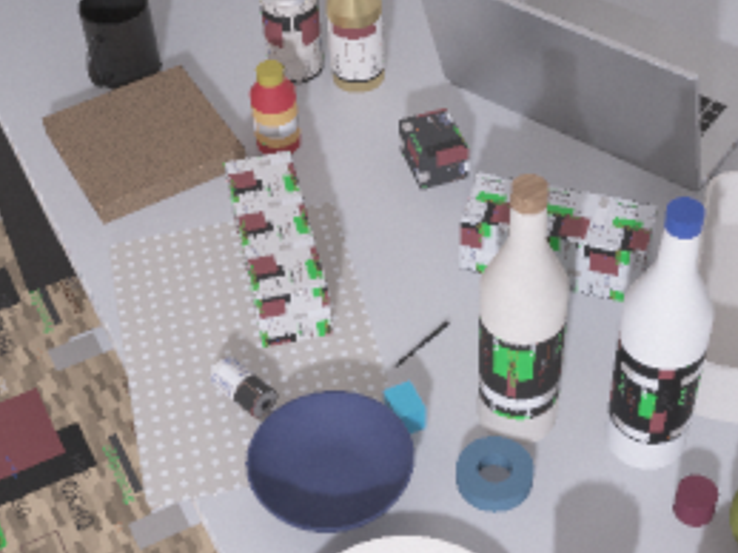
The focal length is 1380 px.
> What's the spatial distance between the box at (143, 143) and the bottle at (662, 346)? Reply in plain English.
I get 0.68 m.
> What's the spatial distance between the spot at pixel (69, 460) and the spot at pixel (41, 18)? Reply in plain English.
I get 0.74 m.
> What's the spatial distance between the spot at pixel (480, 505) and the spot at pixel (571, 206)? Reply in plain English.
I get 0.33 m.
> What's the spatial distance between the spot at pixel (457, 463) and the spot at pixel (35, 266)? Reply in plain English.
I get 1.31 m.
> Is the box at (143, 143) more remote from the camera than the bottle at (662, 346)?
yep
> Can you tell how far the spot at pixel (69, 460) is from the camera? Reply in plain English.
That's 2.18 m.
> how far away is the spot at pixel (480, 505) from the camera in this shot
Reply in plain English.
The depth is 1.24 m.
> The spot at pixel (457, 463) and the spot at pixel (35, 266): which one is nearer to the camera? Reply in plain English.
Looks like the spot at pixel (457, 463).
